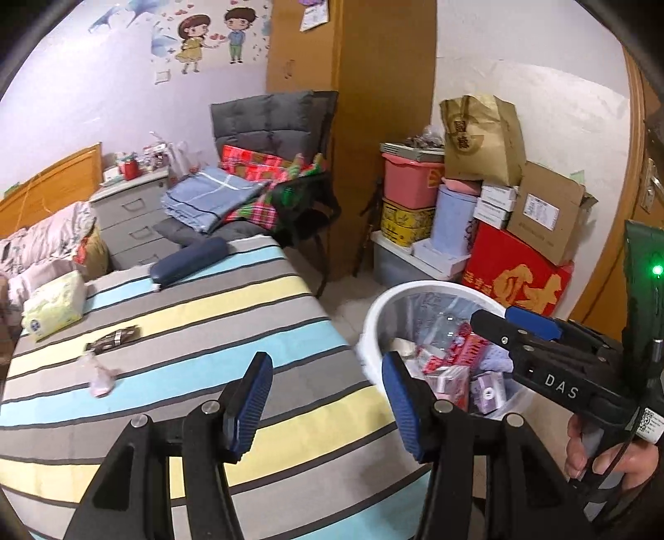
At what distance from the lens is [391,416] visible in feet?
0.67

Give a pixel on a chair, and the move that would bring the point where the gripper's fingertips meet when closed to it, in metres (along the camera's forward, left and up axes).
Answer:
(266, 118), offset (0.523, 0.198, 0.578)

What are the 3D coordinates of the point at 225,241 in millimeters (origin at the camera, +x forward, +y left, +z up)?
(403, 177, 82)

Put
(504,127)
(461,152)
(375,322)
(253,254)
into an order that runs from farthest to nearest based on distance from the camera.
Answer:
1. (461,152)
2. (504,127)
3. (253,254)
4. (375,322)

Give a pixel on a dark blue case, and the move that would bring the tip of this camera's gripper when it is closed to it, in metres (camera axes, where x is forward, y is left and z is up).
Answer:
[189,260], offset (0.230, 0.222, 0.083)

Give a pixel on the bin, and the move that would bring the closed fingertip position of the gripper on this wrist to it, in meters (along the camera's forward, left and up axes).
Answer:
(374,324), offset (0.158, -0.052, -0.005)

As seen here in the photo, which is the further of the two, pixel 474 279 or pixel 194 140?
pixel 194 140

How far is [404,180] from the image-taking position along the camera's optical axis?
0.89m

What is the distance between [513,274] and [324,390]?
0.82m

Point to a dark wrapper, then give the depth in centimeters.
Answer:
(114, 339), 23.7 centimeters

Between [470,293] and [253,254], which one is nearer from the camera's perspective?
[470,293]

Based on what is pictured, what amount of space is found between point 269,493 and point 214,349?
16.3 cm

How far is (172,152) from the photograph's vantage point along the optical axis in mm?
978

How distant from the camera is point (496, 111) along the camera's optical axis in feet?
1.63

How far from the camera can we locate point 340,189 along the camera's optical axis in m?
0.96

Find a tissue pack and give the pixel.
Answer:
(54,305)

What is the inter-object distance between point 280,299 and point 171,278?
18.3 centimetres

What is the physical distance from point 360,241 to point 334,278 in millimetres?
219

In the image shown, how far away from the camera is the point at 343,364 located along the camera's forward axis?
0.825 feet

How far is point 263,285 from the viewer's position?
351mm

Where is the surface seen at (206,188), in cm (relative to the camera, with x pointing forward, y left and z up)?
(73.6, 41.4, 34.1)

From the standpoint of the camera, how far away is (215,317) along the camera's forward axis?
296 millimetres
